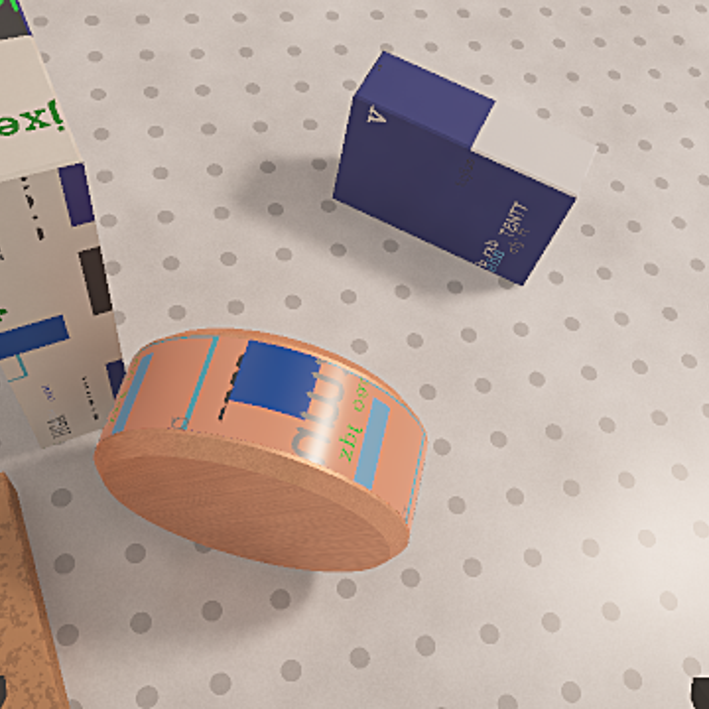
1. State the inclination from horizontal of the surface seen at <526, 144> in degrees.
0
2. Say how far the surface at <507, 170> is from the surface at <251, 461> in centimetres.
14.3
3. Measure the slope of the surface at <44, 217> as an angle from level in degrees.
90
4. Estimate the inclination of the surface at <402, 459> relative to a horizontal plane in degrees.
54
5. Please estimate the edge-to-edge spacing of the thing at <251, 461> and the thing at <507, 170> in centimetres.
9.7
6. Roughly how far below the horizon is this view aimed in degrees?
61
